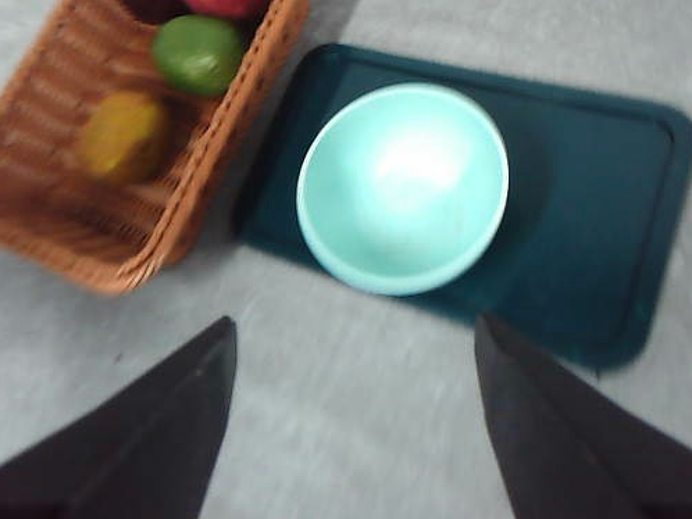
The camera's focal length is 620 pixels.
Find the left/right offset of the bowl @ <402, 190> relative to the tips of the gripper. (Unit: mm) Roughly is fine.

right by 31 millimetres

Measure how far the basket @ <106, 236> is from the gripper's fingertips. (Unit: mm) Roughly is fine.

approx. 370 millimetres

Check which is nearer my gripper tips — the green fruit @ <198, 52> or the tray @ <571, 267>.

the tray

How far forward is the bowl @ <402, 190>, measured from the fingertips along where the gripper points (mm)? Roughly is fine.

approx. 270 millimetres

